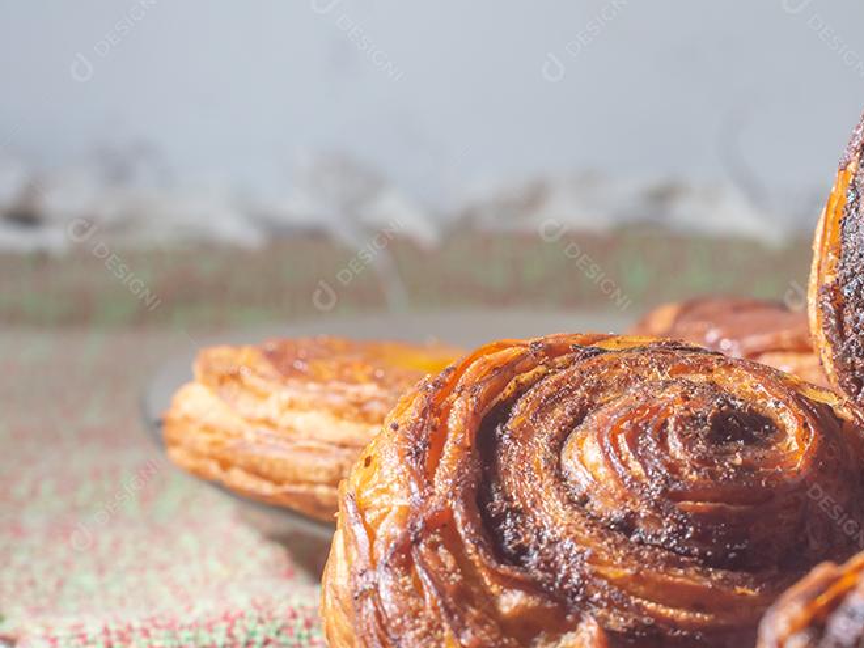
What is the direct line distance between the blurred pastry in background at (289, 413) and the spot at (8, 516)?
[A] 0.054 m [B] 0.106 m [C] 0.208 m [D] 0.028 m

B

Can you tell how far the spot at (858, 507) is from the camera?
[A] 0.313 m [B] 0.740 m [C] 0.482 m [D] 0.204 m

A

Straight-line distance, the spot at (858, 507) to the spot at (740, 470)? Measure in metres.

0.019 m.

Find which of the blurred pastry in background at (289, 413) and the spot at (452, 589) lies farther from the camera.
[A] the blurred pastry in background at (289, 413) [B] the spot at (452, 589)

A

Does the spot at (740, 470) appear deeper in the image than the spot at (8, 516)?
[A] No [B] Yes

A

